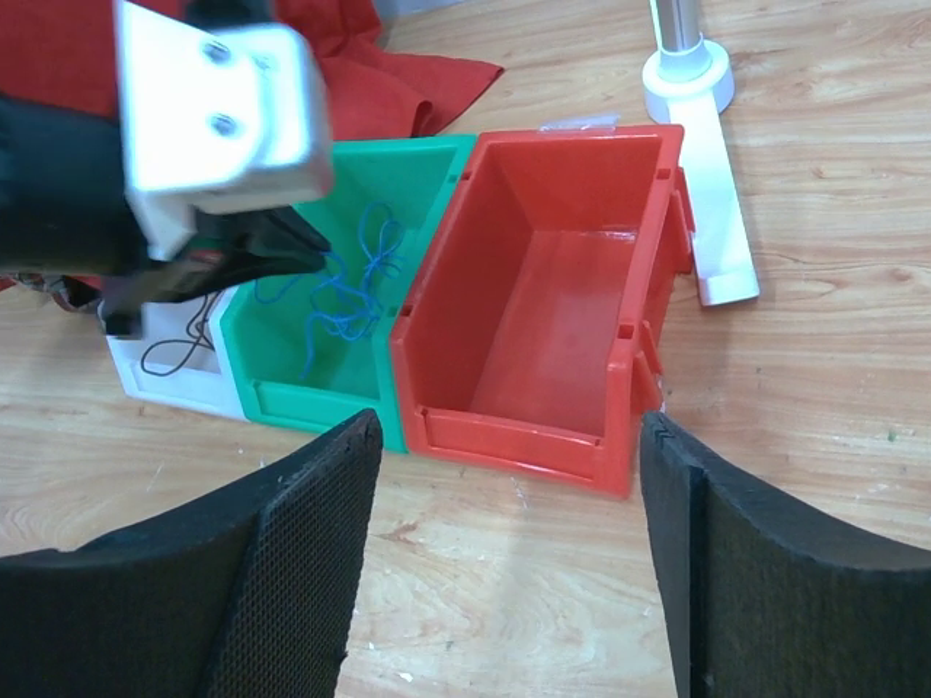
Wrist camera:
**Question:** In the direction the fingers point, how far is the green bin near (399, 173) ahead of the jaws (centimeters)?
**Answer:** Estimated 26.2cm.

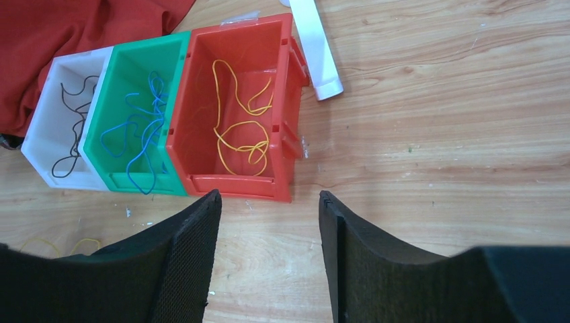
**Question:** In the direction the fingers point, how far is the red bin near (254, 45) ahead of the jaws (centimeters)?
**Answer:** Estimated 22.5cm.

